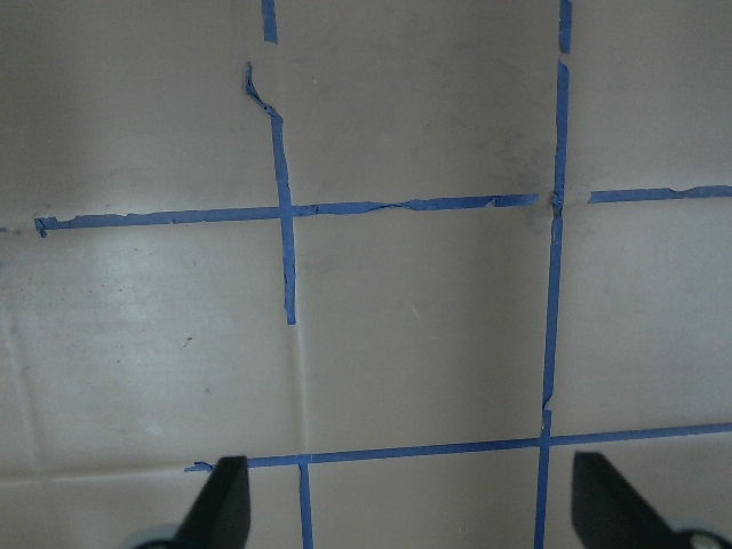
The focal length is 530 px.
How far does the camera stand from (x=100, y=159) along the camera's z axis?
430mm

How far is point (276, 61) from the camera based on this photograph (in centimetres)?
42.1

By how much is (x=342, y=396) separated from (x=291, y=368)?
55 mm

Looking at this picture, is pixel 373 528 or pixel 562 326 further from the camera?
pixel 373 528

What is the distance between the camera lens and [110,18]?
1.331 ft

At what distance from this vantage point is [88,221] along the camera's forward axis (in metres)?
0.44

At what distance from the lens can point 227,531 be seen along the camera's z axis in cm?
12.3

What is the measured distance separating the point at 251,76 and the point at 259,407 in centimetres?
29.2

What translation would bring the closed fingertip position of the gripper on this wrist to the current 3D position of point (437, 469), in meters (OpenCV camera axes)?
(0.053, 0.136, 0.361)

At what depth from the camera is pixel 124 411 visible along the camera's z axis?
0.48 m

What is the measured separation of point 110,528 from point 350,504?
23.4 centimetres

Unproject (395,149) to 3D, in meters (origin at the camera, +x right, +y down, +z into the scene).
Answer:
(0.019, -0.102, 0.444)

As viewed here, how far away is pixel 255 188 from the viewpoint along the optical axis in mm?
444

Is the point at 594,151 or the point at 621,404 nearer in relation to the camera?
the point at 594,151

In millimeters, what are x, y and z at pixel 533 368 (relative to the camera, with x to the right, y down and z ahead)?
(152, 93, 502)

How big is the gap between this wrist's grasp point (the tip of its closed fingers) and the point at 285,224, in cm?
32.1

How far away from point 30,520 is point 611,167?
0.63 m

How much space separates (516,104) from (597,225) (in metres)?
0.13

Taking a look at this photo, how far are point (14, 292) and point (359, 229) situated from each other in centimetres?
30.1

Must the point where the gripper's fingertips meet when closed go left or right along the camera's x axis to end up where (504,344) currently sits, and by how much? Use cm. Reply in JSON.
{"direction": "right", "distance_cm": 11.2}

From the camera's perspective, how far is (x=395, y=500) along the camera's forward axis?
0.53 meters

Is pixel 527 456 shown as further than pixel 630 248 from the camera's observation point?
Yes

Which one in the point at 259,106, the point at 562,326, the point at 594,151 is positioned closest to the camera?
the point at 259,106

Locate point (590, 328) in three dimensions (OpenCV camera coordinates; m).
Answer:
(0.204, 0.054, 0.496)

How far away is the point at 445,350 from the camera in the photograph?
0.49 metres

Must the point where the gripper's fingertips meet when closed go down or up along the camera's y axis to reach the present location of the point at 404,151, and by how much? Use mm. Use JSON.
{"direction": "up", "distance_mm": 161}

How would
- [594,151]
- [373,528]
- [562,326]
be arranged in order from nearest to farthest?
1. [594,151]
2. [562,326]
3. [373,528]
